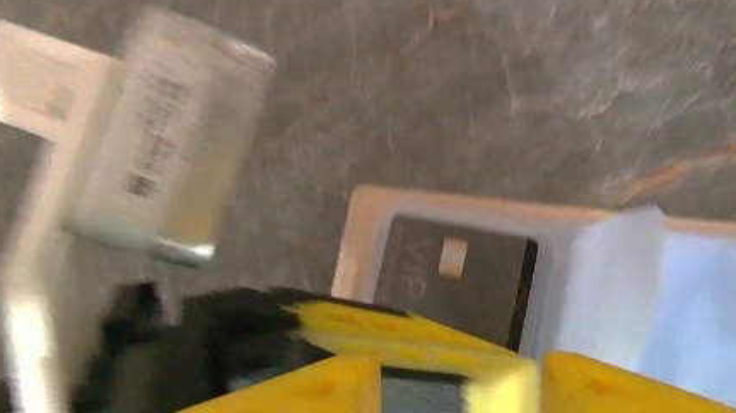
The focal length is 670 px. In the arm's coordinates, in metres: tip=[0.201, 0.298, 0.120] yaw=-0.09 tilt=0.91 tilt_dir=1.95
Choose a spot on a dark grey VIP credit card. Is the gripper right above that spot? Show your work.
Dark grey VIP credit card: at (463, 277)
Going straight down, the gripper lands at: (657, 372)
Gap right in the picture ≈ -0.058 m
Gap up in the picture ≈ 0.029 m
Picture right, in the arm's axes = (cos(yaw), sin(yaw)) = (cos(-0.09), sin(-0.09)) = (0.996, -0.090)
Picture up, in the arm's axes = (-sin(yaw), cos(yaw)) = (0.090, 0.996)
Move = gap right × picture right + gap up × picture up = -0.058 × (0.996, -0.090) + 0.029 × (0.090, 0.996) = (-0.055, 0.034) m
Goal = tip + move = (0.201, 0.298) + (-0.055, 0.034) = (0.146, 0.332) m
Distance to move = √((-0.055)² + 0.034²) = 0.065 m
Lined up (within 0.02 m)? 0.065 ≥ 0.02, so no
